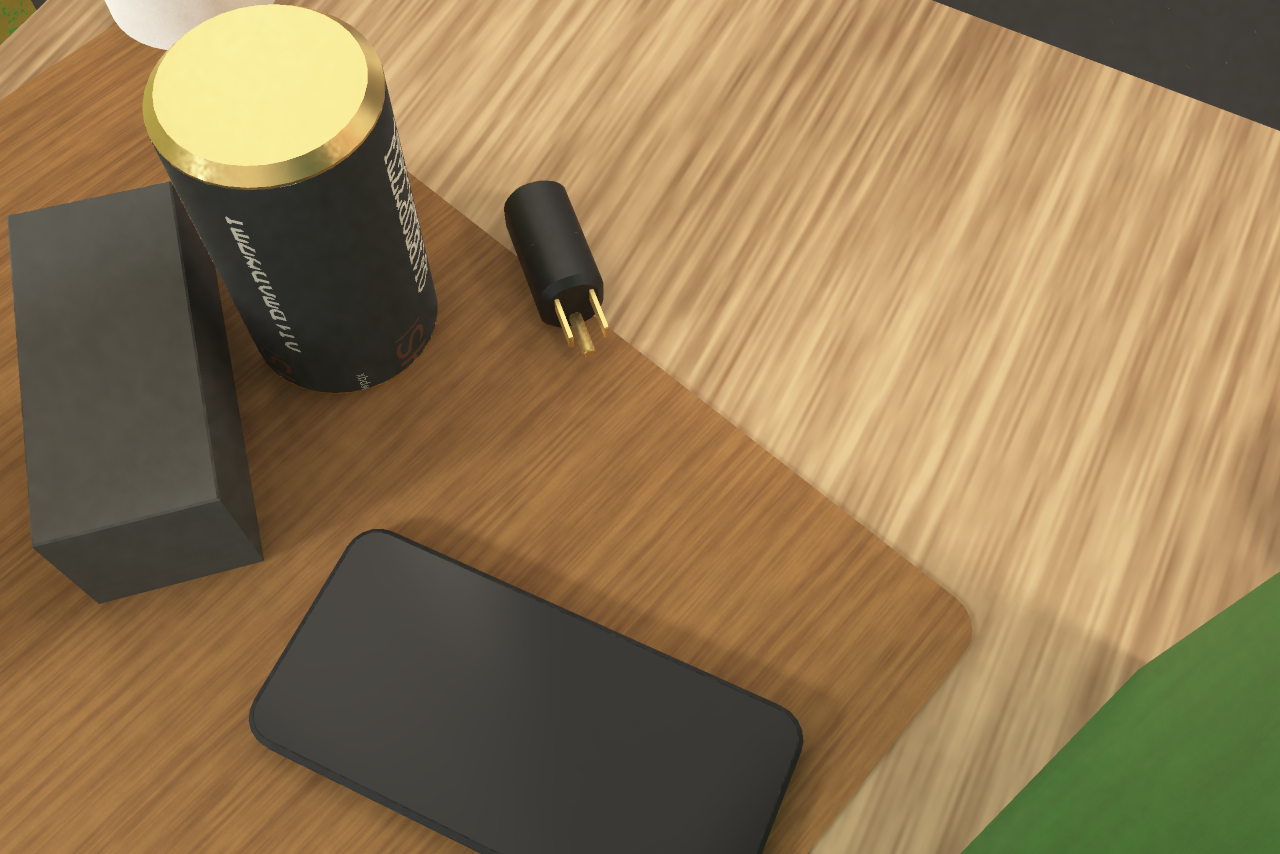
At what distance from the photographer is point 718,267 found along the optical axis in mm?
451

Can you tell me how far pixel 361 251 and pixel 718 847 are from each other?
8.03 inches

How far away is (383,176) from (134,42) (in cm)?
22.0

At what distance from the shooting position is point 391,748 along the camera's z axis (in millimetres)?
359

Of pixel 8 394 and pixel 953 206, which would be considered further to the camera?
pixel 953 206

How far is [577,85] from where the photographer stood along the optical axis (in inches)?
19.31

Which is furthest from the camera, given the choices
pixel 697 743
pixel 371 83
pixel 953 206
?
pixel 953 206

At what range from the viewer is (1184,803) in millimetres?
174

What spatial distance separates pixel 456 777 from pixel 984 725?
16.4cm

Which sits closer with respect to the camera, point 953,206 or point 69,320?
point 69,320

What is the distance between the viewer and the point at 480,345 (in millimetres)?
432

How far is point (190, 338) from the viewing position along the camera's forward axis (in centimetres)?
37.2

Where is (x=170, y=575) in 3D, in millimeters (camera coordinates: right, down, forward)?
(-150, 47, 382)

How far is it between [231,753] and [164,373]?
11.8 centimetres

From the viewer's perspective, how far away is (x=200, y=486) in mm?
349

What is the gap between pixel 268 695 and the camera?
36.5cm

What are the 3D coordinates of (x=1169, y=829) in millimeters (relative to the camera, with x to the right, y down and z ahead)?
(74, 56, 168)
